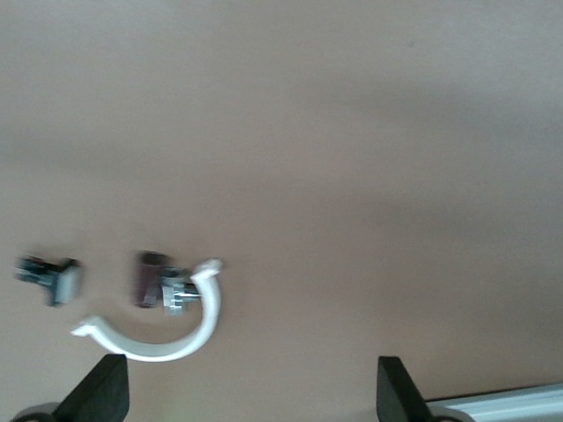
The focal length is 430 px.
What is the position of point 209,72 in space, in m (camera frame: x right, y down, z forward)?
(-0.070, -0.134, 0.413)

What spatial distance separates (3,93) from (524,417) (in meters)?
0.73

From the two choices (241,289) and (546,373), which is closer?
(241,289)

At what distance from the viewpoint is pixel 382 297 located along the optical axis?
0.51 meters

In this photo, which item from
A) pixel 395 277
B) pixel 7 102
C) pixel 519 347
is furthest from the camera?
pixel 519 347

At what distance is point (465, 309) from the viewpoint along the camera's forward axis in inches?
20.55

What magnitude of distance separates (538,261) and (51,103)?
0.56 metres

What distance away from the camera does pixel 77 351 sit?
540mm

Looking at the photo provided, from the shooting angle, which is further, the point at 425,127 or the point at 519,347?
the point at 519,347

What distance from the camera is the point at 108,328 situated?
0.52m

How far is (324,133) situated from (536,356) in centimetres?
41.5

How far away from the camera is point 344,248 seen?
488 millimetres

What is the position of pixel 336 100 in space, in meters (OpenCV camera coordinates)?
(0.054, -0.111, 0.425)

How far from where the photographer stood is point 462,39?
1.326ft

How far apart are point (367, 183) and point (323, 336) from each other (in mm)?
208

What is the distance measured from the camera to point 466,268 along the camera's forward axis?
1.641 feet

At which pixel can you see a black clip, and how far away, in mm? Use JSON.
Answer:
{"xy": [49, 277], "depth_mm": 472}

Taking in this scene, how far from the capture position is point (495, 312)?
1.719 ft
